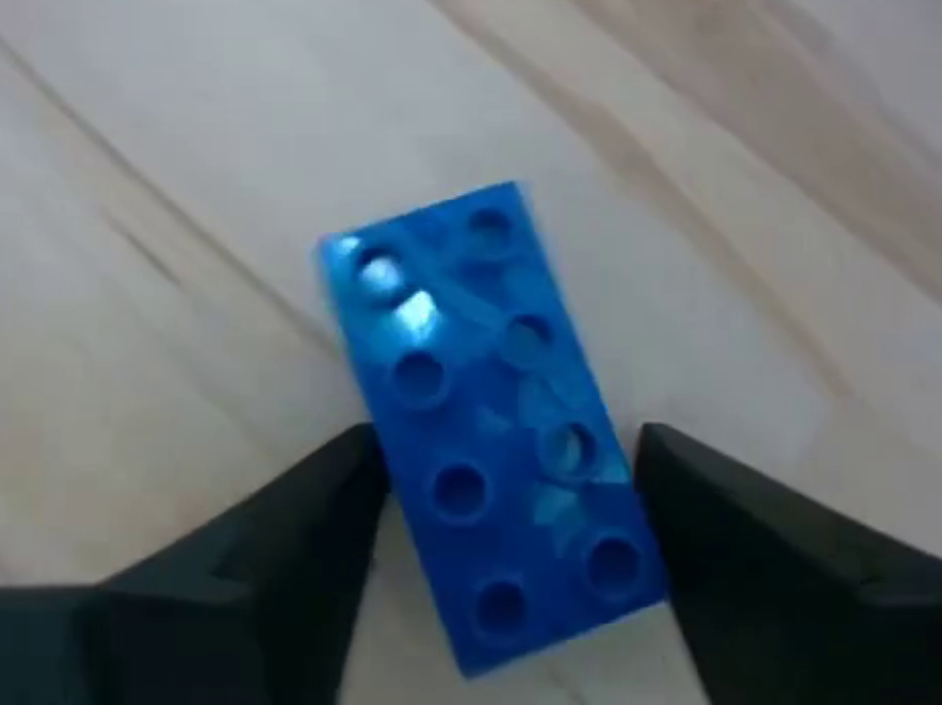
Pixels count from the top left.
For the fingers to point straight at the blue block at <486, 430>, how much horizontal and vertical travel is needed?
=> left by 0.005 m; up by 0.014 m
